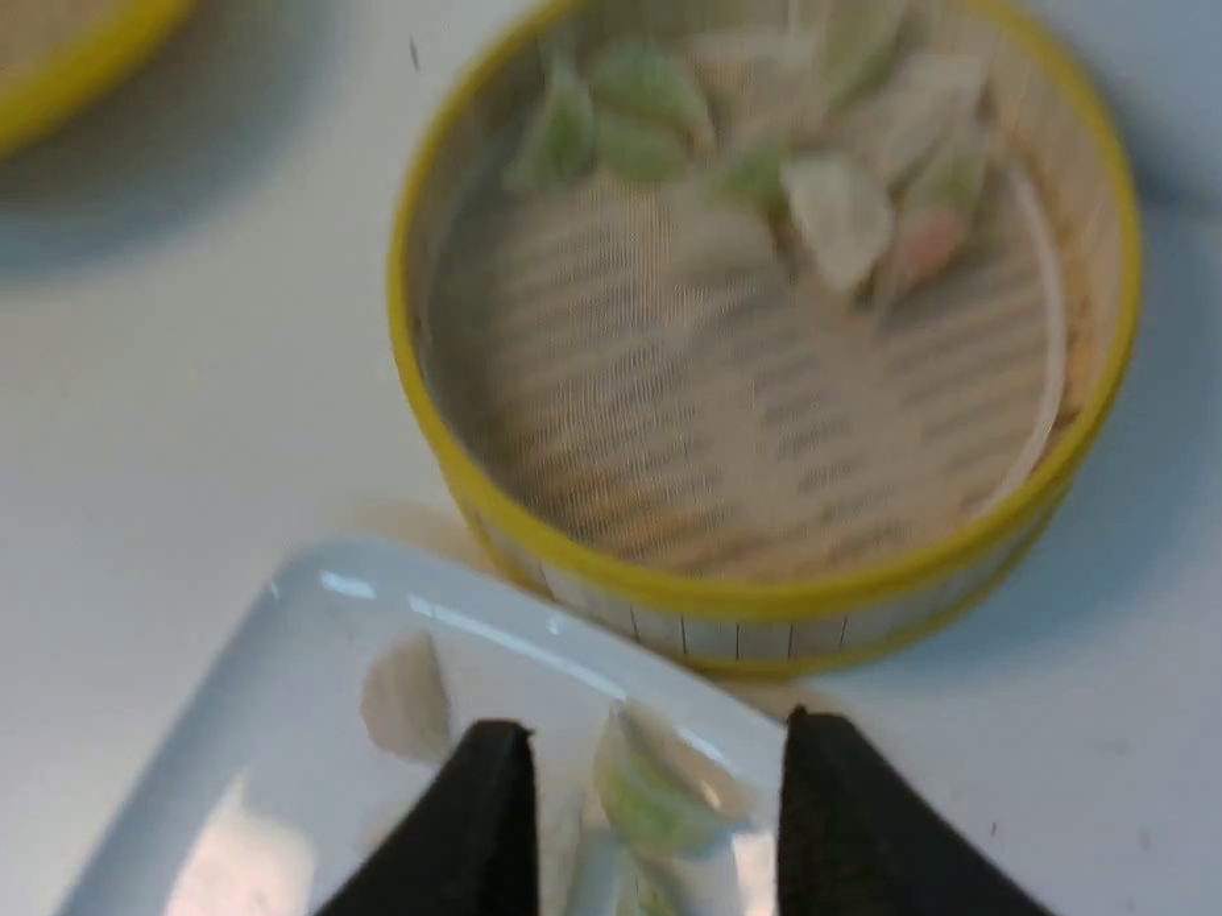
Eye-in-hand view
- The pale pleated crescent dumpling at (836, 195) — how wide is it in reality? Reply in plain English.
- Looks like 3.7 cm.
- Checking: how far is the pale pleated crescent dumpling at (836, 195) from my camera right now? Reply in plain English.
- About 45.5 cm.
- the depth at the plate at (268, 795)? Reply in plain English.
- It's about 43.5 cm away.
